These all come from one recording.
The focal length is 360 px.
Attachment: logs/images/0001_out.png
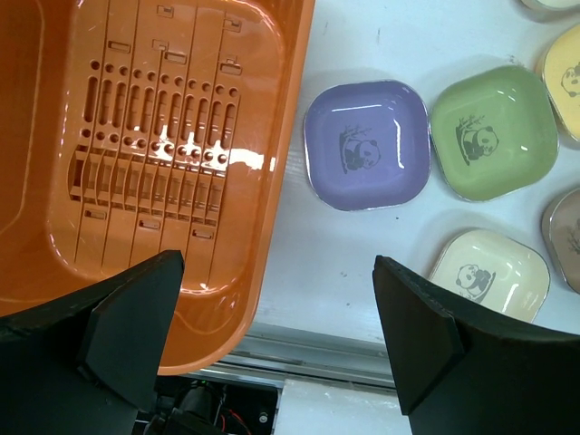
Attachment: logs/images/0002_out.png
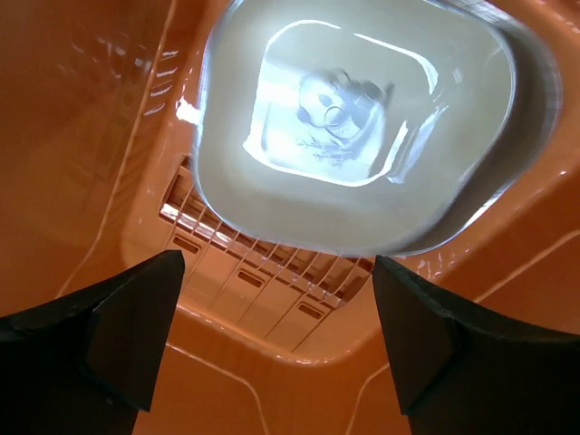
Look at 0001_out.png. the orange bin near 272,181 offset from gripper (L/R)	left: 9mm
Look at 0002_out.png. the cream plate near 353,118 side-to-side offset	right: 45mm
